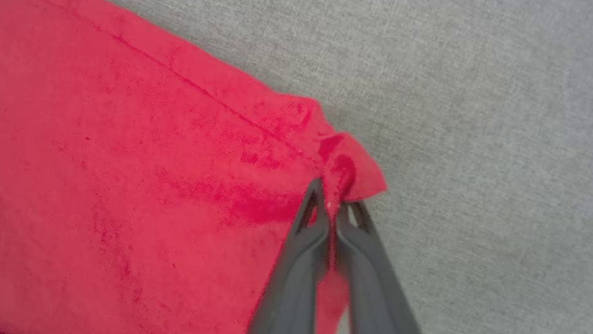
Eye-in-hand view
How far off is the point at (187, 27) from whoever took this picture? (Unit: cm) about 15.3 cm
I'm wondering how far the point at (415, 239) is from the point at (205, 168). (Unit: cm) about 10.8 cm
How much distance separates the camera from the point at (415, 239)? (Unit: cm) about 14.8 cm
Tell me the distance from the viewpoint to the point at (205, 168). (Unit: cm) about 15.3 cm
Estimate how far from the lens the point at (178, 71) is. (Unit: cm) about 15.1 cm
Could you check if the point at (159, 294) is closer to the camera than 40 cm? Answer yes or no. yes
